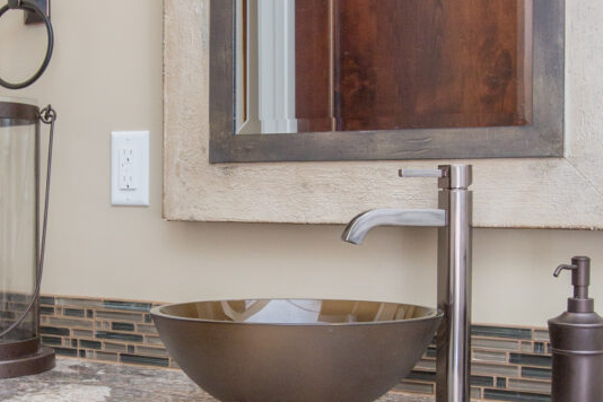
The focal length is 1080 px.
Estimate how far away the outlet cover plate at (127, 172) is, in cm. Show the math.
Endpoints: (130, 130), (129, 205)
Real size: about 12.9 cm
Size in pixels = sqrt((130 - 129)^2 + (205 - 130)^2) = 75 px
Distance from the camera = focal length * real size / size in pixels = 1080 * 12.9 / 75 = 185.8 cm
